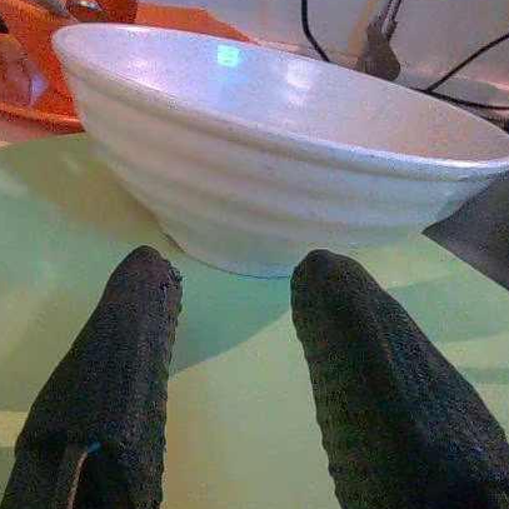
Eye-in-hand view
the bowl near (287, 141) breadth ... 5 inches
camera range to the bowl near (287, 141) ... 5 inches
